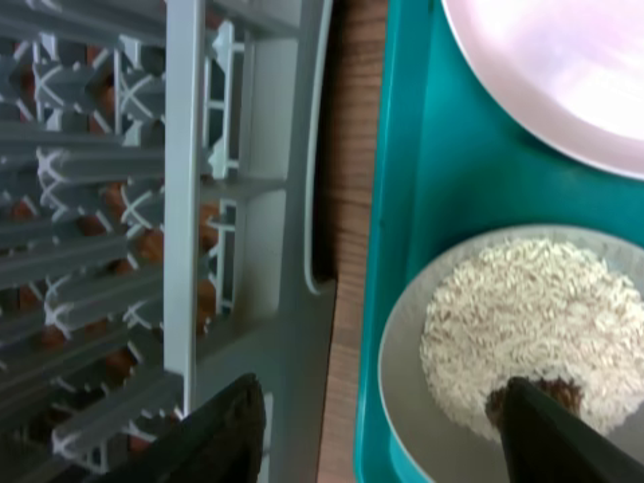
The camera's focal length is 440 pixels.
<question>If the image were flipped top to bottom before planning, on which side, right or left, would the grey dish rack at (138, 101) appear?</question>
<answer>left</answer>
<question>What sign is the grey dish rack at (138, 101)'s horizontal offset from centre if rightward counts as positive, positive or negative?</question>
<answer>negative</answer>
